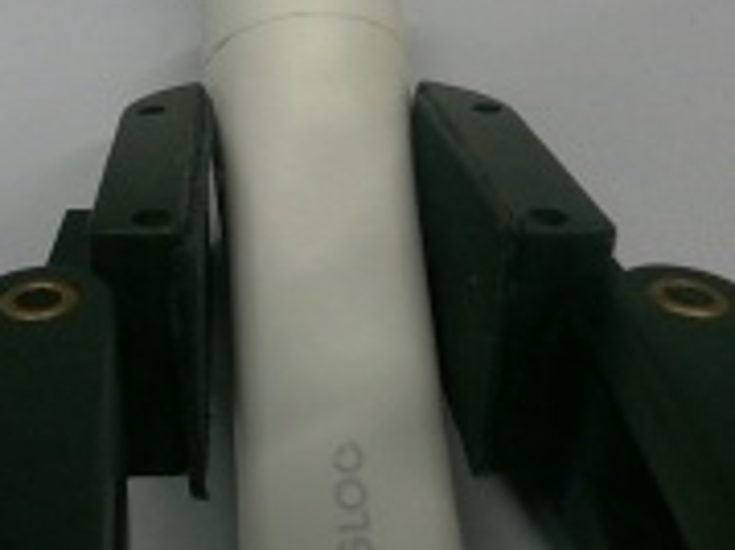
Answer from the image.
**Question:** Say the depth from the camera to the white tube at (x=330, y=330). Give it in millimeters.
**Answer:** approximately 83mm

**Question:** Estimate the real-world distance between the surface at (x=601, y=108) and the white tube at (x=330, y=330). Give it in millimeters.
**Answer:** approximately 58mm

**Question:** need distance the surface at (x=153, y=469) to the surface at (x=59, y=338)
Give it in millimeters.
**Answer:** approximately 20mm

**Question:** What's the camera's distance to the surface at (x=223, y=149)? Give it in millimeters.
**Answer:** approximately 92mm

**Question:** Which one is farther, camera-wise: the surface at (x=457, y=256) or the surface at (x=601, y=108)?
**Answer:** the surface at (x=601, y=108)

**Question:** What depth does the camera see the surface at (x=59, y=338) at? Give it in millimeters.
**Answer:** approximately 66mm

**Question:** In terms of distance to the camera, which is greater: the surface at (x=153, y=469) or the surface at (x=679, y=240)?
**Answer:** the surface at (x=679, y=240)

